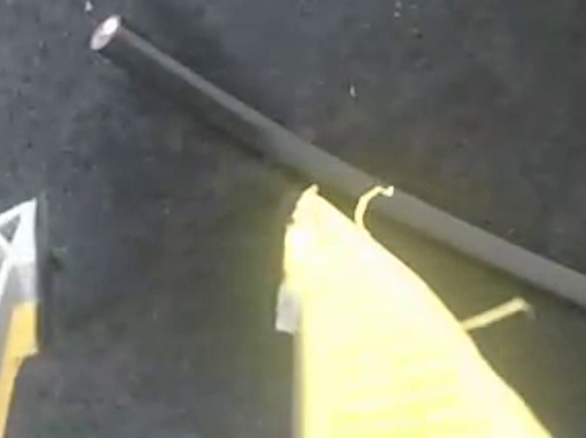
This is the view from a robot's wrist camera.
pixel (74, 402) z distance from camera = 0.14 m.
pixel (318, 74) z-depth = 0.14 m.
pixel (390, 89) depth value = 0.14 m.
